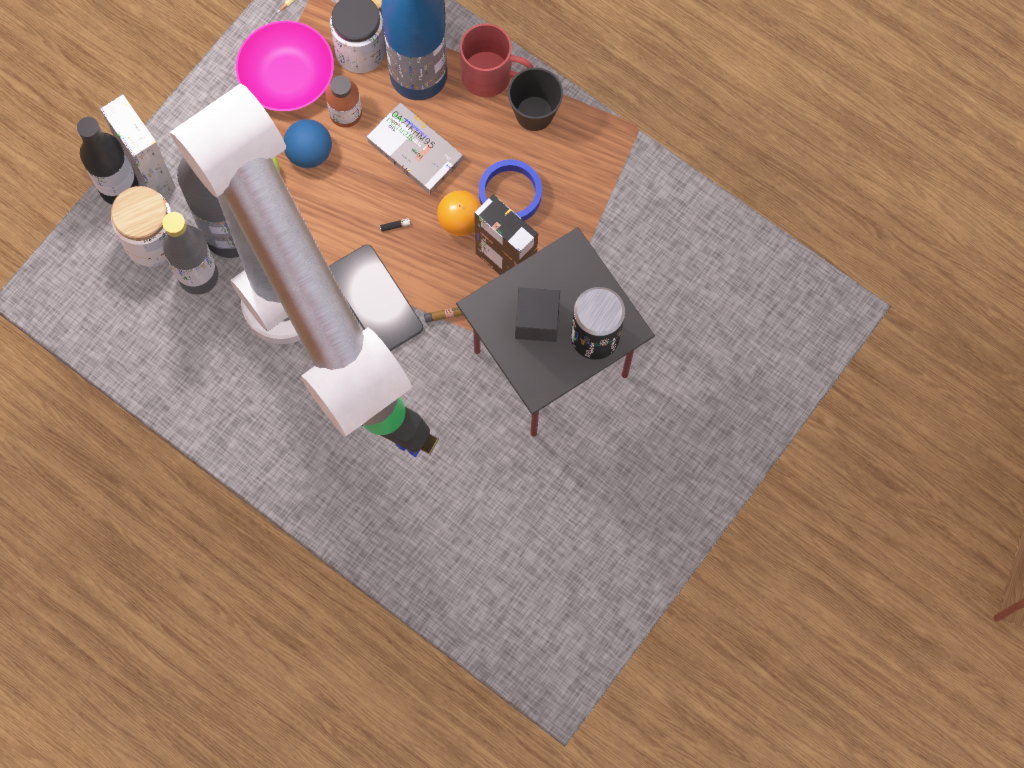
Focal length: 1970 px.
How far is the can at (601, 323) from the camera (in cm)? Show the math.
Actual span ≈ 6.2 cm
Edge pixels: (573, 320), (621, 326)
Span in pixels = √((621 − 573)² + (326 − 320)²) = 48 px
Distance = focal length × actual span ÷ span in pixels = 1970 × 6.2 ÷ 48 = 254.5 cm
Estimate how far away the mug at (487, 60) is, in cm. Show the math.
Actual span ≈ 9.9 cm
Edge pixels: (465, 33), (507, 85)
Span in pixels = √((507 − 465)² + (85 − 33)²) = 67 px
Distance = focal length × actual span ÷ span in pixels = 1970 × 9.9 ÷ 67 = 291.1 cm
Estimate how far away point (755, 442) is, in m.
2.85
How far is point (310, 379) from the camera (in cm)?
229.4
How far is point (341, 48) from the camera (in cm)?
291.6
